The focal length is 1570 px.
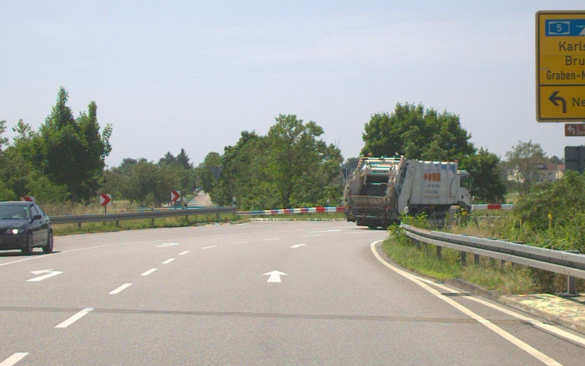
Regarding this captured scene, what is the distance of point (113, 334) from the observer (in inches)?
646

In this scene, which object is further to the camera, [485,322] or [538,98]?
[538,98]

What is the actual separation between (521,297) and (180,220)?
51.9 metres

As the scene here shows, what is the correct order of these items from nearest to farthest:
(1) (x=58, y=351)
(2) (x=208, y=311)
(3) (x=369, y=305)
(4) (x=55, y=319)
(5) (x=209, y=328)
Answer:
(1) (x=58, y=351) → (5) (x=209, y=328) → (4) (x=55, y=319) → (2) (x=208, y=311) → (3) (x=369, y=305)

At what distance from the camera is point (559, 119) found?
2431 centimetres

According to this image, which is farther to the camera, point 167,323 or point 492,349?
point 167,323

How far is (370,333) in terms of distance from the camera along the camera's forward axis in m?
17.0

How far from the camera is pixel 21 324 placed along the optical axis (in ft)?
58.6

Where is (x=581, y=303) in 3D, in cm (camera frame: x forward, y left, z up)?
(2060, -379, -156)

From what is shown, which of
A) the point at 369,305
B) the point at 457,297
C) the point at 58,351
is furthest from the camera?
the point at 457,297

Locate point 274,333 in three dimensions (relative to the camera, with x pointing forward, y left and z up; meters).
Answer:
(16.78, 0.19, -1.59)

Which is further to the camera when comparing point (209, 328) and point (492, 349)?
point (209, 328)

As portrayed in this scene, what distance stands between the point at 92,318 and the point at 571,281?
7477 millimetres

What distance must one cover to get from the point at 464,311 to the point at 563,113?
17.2 ft

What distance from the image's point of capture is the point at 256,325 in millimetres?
17770

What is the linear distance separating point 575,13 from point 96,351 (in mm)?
12130

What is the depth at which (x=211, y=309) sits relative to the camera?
20.4 m

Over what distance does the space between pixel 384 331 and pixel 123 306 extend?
4.30 meters

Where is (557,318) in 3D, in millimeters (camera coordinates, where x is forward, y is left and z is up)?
(19109, -3220, -1634)

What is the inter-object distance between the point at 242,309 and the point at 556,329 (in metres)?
4.38

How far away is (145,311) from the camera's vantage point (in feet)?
64.0

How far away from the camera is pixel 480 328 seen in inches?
707

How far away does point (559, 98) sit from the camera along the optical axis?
24282 millimetres
